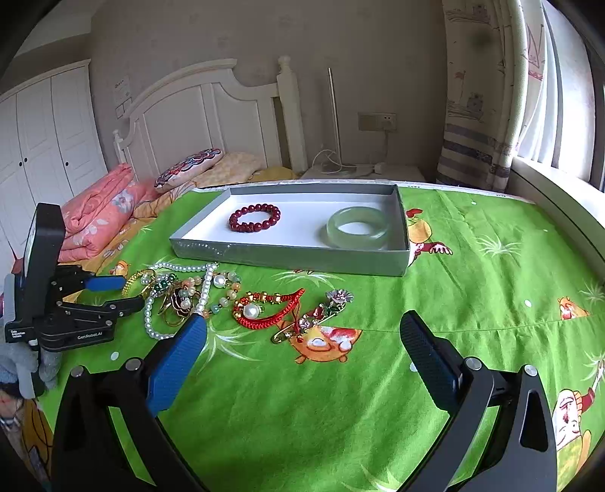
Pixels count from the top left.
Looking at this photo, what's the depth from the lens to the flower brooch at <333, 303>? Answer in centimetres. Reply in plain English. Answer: About 19 centimeters.
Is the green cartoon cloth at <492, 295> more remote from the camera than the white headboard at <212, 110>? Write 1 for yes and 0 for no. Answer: 0
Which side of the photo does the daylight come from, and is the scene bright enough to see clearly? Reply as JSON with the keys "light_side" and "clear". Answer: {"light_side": "right", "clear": true}
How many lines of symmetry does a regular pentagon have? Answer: Five
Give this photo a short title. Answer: Sorting jewelry in a bedroom
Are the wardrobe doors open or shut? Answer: The wardrobe doors are shut.
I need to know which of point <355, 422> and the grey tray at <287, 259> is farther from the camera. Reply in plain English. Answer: The grey tray at <287, 259> is further.
